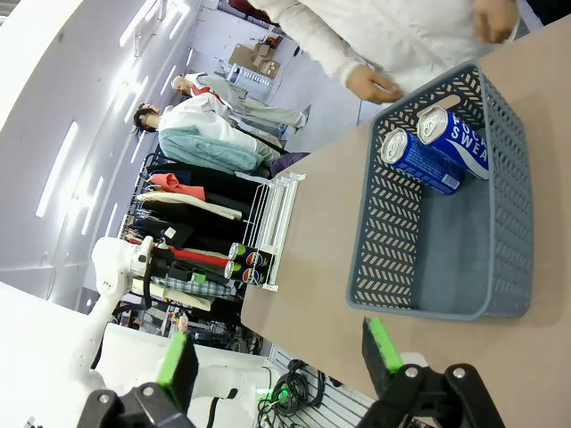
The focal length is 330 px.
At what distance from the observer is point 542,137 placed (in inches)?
13.62

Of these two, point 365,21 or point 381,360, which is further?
point 365,21

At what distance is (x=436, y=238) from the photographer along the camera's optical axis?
1.587 ft

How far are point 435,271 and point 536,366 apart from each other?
22.5cm

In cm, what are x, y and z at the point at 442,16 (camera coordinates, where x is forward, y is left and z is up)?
(45.7, -29.5, 37.9)

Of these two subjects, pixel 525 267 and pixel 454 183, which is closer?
pixel 525 267

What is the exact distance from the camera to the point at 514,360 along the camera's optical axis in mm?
311

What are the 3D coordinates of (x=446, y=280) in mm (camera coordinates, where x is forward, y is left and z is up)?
(444, -250, -85)

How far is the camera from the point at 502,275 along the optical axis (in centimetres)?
27.1

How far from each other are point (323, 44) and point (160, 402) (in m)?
0.712

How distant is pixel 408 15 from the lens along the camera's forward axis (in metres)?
0.486

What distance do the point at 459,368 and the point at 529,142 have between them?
1.445 feet

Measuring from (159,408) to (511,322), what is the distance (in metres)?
0.431

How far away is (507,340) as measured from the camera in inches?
13.23

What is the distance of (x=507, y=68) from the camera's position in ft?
1.409

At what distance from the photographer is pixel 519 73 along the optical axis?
397 millimetres

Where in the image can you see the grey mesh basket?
(393, 223)

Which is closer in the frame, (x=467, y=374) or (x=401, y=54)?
(x=467, y=374)
